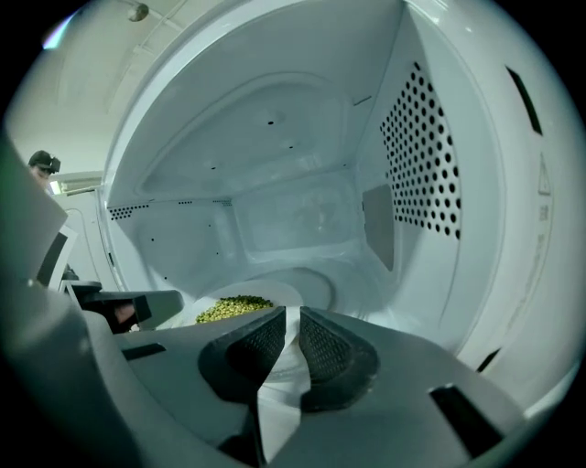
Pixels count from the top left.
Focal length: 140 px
which nearer pixel [383, 306] or pixel [329, 309] = Pixel [383, 306]
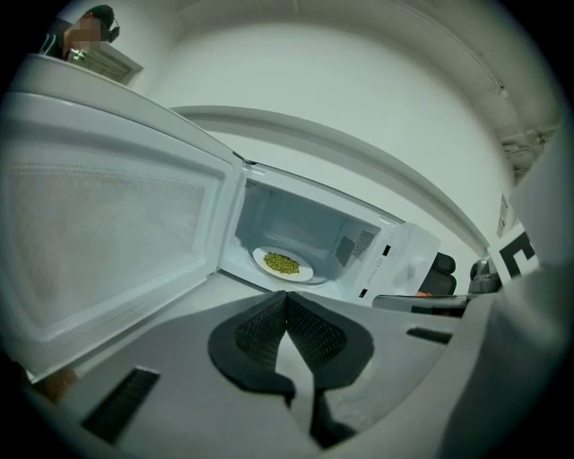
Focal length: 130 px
which nearer pixel [240, 273] or pixel [380, 129] = Pixel [240, 273]
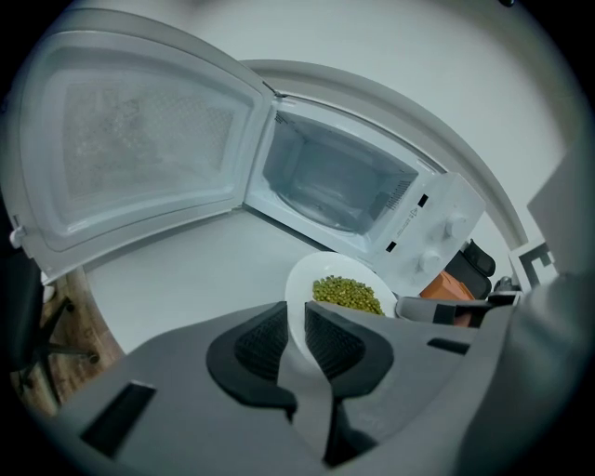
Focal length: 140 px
which nearer pixel [272, 187] or pixel [268, 133] = Pixel [268, 133]
